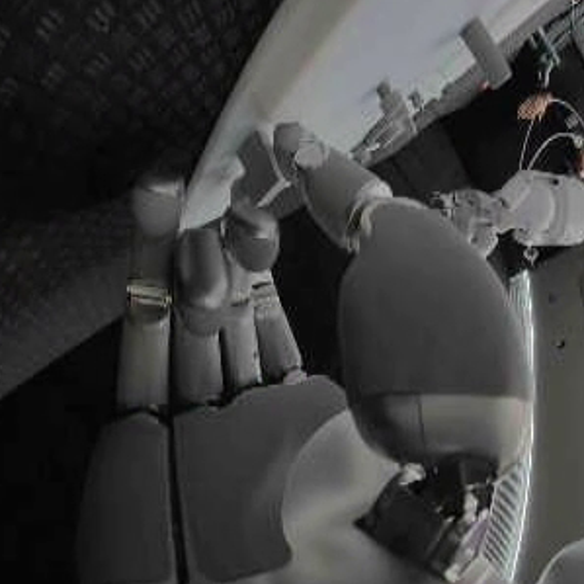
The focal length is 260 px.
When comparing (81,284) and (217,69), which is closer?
(217,69)

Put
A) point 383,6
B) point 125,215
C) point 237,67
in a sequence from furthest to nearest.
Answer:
point 125,215 > point 237,67 > point 383,6

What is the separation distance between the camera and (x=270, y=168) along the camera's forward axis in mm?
108

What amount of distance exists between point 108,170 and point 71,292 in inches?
3.65

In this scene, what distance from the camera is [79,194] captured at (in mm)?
77

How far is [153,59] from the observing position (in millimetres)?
54

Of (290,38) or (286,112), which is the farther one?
(286,112)

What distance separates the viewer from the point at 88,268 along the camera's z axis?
125 millimetres

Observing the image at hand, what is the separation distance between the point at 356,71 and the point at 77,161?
10.5 centimetres

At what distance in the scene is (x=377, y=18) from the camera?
5.9 centimetres

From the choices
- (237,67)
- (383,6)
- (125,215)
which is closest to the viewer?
(383,6)

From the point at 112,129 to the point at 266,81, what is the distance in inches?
2.07

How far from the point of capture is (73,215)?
83 millimetres

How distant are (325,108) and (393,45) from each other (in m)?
0.037

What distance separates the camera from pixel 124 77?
52 millimetres

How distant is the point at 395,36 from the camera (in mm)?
74

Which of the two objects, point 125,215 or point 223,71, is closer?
point 223,71

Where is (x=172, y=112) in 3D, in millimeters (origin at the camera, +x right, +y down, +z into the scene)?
(-42, -48, 77)

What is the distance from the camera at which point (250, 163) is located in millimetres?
112

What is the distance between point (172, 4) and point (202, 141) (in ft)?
0.199

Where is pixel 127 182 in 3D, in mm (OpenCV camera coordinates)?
(-68, -33, 92)

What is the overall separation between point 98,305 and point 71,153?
15.3 centimetres

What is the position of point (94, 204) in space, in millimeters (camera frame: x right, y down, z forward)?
(-81, -25, 88)
